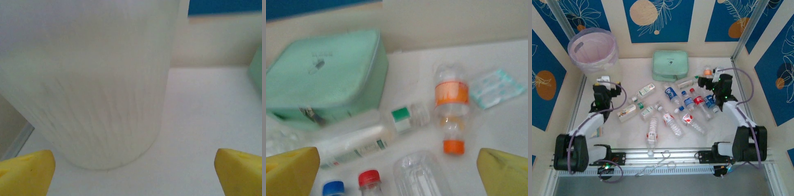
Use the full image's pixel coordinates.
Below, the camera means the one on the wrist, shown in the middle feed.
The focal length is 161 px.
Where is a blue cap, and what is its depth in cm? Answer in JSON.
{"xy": [333, 188], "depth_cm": 22.8}
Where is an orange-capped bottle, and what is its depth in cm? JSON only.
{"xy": [452, 106], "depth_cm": 25.5}
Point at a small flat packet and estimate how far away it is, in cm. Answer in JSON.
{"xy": [495, 87], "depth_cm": 31.2}
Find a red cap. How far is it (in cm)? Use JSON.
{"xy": [368, 178], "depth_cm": 22.1}
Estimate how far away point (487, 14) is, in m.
0.378
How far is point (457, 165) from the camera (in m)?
0.246
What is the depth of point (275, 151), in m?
0.267
